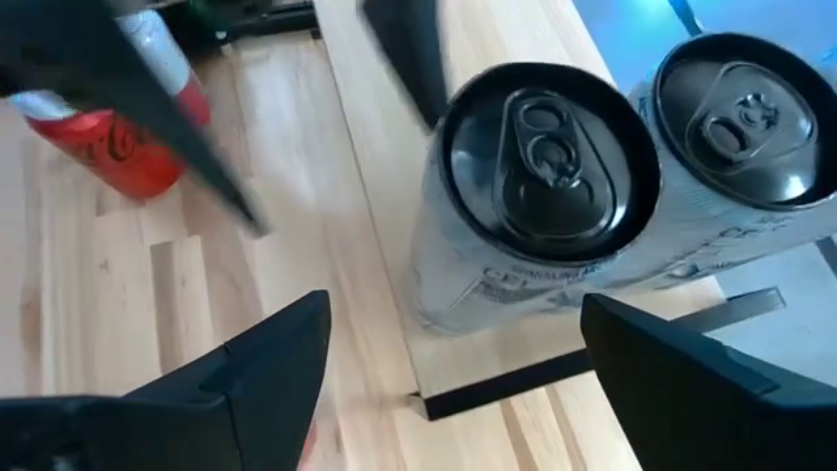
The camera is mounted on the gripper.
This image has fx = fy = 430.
Prompt: Determine the left-right offset of the tall silver printed beverage can located at 542,175 from the fingertips. In mm, please. No need to be exact. Just the number. Count right as positive.
Response: 16

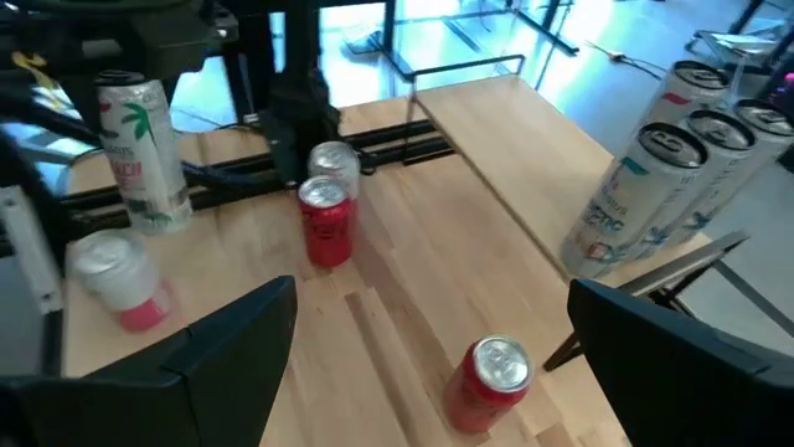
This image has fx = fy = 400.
Prompt: Determine the left-right offset of the tall silver printed beverage can located at 137,135 from the fingertips. In mm, please. No need to be exact. Just the number. Count right as positive.
Response: -239

